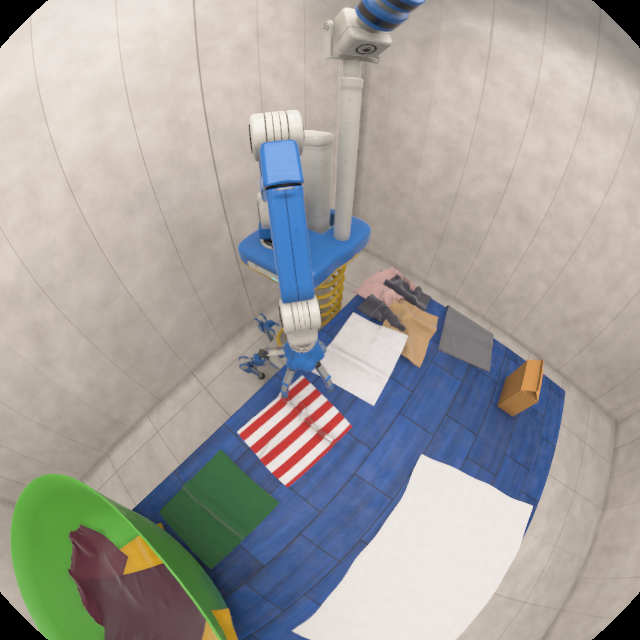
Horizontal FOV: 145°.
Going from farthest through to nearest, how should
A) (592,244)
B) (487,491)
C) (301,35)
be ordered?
(592,244), (301,35), (487,491)

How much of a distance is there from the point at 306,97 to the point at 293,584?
6.475ft

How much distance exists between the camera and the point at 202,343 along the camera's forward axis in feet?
4.870

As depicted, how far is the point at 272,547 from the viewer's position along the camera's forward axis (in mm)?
449

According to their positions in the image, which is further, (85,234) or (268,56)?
(268,56)

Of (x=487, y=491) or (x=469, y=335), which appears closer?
(x=487, y=491)

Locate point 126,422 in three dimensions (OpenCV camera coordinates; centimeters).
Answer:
(-123.2, 65.3, 118.9)

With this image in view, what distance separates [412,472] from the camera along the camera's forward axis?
572mm

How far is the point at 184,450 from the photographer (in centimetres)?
121.9

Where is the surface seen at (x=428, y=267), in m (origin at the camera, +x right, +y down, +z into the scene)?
(0.898, -0.435, 1.936)

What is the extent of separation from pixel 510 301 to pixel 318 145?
178.3cm

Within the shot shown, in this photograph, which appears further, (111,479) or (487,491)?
(111,479)

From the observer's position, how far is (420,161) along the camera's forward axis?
4.575 feet

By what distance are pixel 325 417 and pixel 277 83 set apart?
1.442 meters

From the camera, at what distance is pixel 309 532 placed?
1.575ft

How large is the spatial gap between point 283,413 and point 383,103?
6.222ft

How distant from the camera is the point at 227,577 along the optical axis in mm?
378

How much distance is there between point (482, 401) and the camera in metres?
0.687

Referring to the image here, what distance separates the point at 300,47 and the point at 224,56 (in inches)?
17.79

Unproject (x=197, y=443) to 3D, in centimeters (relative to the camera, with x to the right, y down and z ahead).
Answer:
(-72.5, 73.1, 125.5)

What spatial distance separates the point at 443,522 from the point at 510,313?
5.685ft

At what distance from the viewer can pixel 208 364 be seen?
1.581m

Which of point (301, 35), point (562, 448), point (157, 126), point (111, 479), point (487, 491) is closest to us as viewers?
point (487, 491)
